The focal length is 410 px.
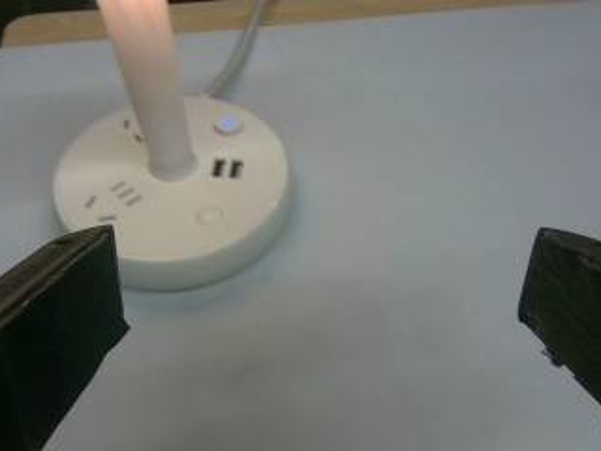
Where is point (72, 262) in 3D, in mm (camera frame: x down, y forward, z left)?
(7, 73, 42)

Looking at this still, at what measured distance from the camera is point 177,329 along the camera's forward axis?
0.599 feet

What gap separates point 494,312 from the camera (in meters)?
0.200

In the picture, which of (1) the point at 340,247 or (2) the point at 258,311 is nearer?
(2) the point at 258,311

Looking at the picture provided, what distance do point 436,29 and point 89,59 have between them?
0.291m

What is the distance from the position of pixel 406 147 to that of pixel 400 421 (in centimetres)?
16.7

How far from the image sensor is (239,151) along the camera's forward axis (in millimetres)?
212

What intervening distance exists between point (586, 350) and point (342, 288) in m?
0.131

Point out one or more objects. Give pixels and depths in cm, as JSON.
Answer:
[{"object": "blue-lit button", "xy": [228, 123], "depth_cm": 22.1}]

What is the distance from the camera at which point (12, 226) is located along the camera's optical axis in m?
0.209

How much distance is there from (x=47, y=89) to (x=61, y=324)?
0.275 m

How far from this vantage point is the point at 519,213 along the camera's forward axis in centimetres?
24.0

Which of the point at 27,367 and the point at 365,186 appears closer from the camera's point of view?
the point at 27,367

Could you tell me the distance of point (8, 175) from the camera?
230mm

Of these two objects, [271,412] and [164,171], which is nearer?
[271,412]

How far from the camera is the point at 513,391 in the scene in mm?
178

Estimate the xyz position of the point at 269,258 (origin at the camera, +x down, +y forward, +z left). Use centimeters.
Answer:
(1.7, 20.9, 1.6)

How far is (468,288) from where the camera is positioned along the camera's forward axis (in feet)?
0.682
